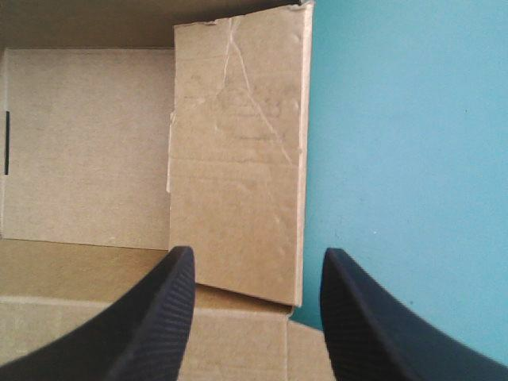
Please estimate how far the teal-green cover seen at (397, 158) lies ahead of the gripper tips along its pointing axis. 8.7 in
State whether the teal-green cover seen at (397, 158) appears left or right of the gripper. Right
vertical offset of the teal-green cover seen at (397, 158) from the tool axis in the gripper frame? 1.4 in down
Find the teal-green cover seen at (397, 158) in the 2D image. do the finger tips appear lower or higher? Lower
